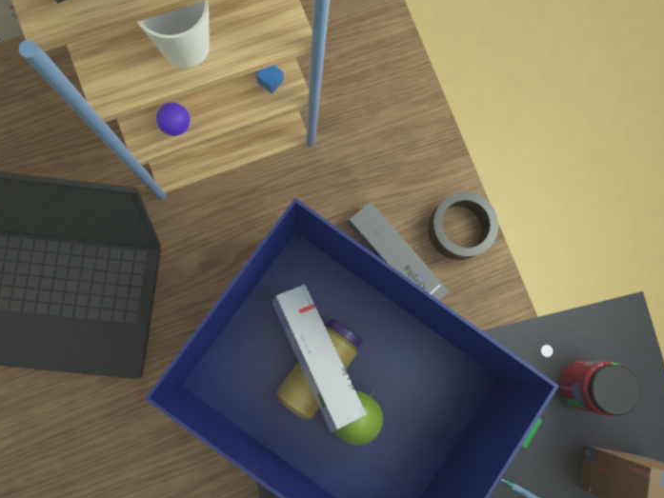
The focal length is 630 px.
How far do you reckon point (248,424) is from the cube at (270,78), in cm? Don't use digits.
fifty-one centimetres

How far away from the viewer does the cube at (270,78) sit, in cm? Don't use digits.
eighty-two centimetres

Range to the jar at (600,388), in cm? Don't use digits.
eighty-eight centimetres

